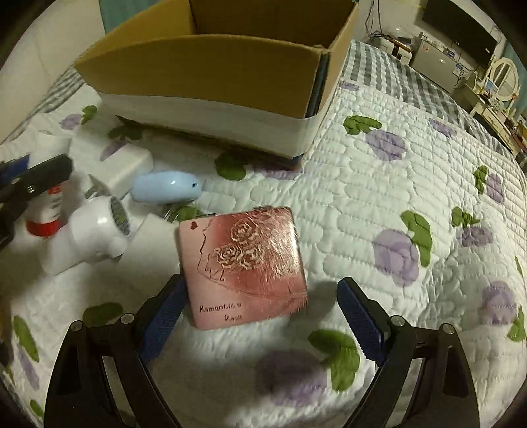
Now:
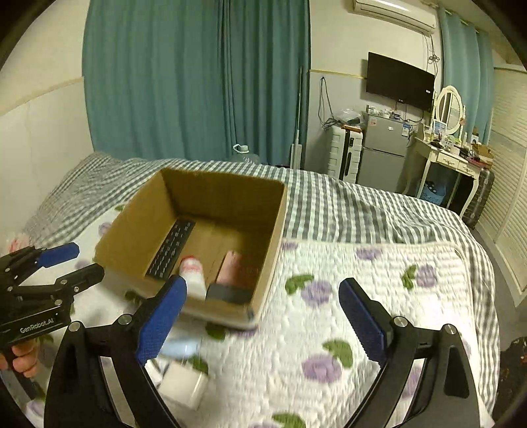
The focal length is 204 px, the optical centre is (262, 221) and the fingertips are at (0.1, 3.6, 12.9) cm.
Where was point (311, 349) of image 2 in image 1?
[385, 215]
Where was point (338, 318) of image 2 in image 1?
[417, 186]
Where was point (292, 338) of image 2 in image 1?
[358, 191]
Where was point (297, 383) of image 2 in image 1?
[362, 274]
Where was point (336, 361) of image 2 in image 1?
[415, 249]
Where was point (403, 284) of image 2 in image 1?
[475, 183]
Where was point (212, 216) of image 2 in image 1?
[248, 34]
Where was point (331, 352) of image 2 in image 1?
[410, 232]
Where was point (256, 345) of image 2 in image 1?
[298, 192]
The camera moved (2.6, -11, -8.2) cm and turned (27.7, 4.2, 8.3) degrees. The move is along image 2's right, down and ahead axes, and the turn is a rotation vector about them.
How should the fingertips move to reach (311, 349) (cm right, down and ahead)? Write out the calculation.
In image 1: (385, 215)
Lens distortion: large, but it has little effect on this depth
Without the rotation = (385, 215) rotated by (-27.7, -4.2, -8.3) degrees = (380, 299)
Disparity in x = 380 − 311 = 69 px
Pixels from centre = 380 − 262 = 118 px
Depth = (focal length × move right − pixels from centre × move ahead) / disparity = (204 × 2.6 − 118 × (-8.2)) / 69 = (530.4 − (-967.6)) / 69 = 1498 / 69 = 21.7 cm
Right of the camera ≈ 6.1 cm
Down from the camera ≈ 16.3 cm
From the fingertips = (right, down, depth) − fingertips = (6.1, 16.3, 21.7) − (0.1, 3.6, 12.9) = (6.0, 12.7, 8.8) cm
Between the fingers? no
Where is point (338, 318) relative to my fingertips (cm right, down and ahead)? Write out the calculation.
In image 1: (417, 186)
Lens distortion: too large to triangulate
Estimated depth ≈ 24.1 cm
Right of the camera ≈ 10.3 cm
Down from the camera ≈ 13.3 cm
From the fingertips = (right, down, depth) − fingertips = (10.3, 13.3, 24.1) − (0.1, 3.6, 12.9) = (10.2, 9.7, 11.2) cm
Between the fingers? no
